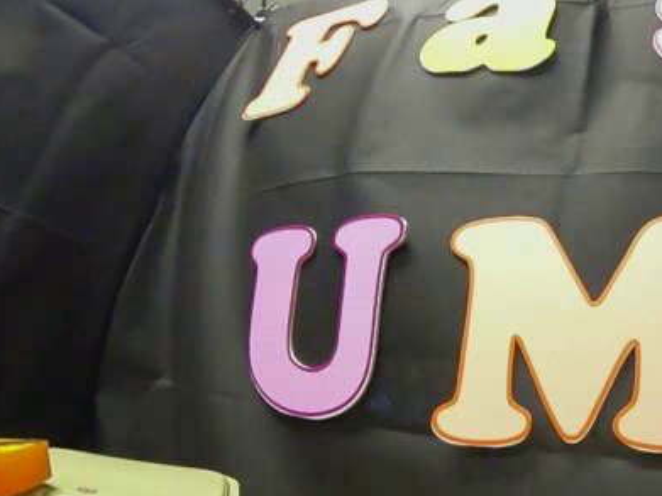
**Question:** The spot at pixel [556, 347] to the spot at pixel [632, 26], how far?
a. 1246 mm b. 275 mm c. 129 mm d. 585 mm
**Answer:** d

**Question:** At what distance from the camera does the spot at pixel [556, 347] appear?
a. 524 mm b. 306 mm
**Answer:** a

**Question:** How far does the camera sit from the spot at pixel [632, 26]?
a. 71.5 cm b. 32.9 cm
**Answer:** a

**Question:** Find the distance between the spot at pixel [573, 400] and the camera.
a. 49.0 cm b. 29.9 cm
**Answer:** a

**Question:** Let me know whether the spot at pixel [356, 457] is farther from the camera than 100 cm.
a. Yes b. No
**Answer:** b

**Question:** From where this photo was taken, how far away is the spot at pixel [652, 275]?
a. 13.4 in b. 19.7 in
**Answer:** b

